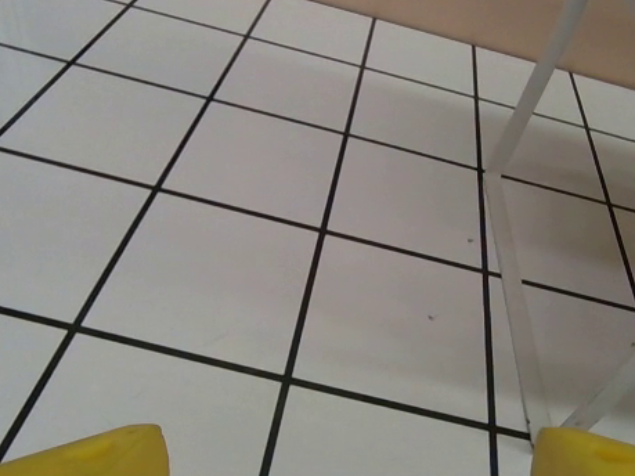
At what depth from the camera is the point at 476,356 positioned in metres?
0.28

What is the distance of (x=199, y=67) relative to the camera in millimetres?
417

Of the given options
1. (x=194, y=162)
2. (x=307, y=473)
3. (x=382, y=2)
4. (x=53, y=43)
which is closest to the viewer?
(x=307, y=473)

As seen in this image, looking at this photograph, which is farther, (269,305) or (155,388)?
(269,305)

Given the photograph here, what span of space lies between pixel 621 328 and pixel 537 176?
0.441 feet

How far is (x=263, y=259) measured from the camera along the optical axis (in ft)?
0.98

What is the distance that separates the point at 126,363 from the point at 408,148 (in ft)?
0.80

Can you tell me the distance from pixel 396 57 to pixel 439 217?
0.655 ft

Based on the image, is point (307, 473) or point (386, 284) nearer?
point (307, 473)

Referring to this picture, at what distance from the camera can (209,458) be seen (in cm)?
22.1

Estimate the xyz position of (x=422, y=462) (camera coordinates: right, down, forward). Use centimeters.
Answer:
(4.6, 9.9, 23.5)

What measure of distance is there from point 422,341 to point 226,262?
0.11 metres

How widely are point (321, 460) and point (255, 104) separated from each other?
10.11 inches

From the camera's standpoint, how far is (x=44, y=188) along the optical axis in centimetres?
30.6

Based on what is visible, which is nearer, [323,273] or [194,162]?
[323,273]

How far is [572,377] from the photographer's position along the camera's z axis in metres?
0.28

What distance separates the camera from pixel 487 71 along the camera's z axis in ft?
1.63

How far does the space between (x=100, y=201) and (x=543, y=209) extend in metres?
0.28

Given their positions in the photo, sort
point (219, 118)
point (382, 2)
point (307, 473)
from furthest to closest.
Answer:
1. point (382, 2)
2. point (219, 118)
3. point (307, 473)

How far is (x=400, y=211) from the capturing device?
346 millimetres

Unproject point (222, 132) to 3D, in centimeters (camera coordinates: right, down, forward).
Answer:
(-6.3, -7.0, 36.8)

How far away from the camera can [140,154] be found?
34.0 cm

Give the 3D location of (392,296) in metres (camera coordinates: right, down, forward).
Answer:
(0.041, 0.032, 0.297)
